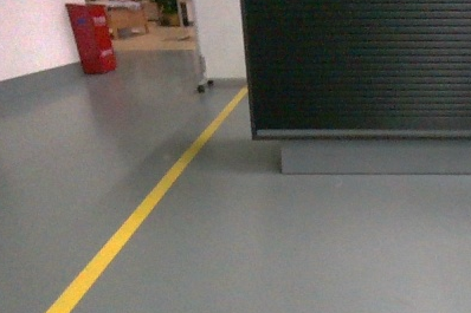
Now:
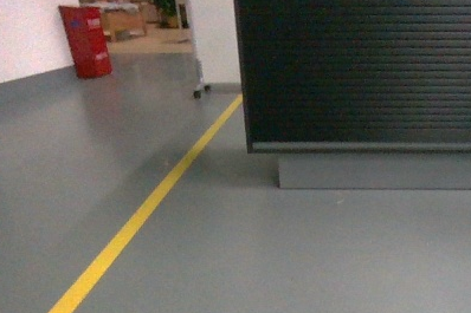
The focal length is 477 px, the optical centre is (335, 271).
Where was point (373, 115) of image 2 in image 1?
[369, 104]
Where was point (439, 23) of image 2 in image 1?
[430, 18]
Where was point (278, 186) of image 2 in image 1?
[281, 171]
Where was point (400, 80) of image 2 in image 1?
[394, 72]
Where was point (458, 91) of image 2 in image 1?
[448, 82]
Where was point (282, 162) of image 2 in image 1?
[284, 149]
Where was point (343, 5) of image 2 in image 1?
[341, 2]
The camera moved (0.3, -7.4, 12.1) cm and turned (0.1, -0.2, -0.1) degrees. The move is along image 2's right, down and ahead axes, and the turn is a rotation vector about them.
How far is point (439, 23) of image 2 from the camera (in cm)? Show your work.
Match in image 1: (430, 18)
Lens distortion: small
With the camera's turn undone = (430, 18) rotated by (-0.1, 0.2, 0.1) degrees = (432, 19)
Disparity in x = 432 - 439 = -7 px, too small to triangulate
Depth ≈ 142.3 cm
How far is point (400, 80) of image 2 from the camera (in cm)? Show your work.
Match in image 1: (394, 72)
Lens distortion: small
With the camera's turn undone = (394, 72) rotated by (-0.1, 0.2, 0.1) degrees = (396, 73)
Disparity in y = 73 - 80 = -7 px, too small to triangulate
Depth ≈ 150.5 cm
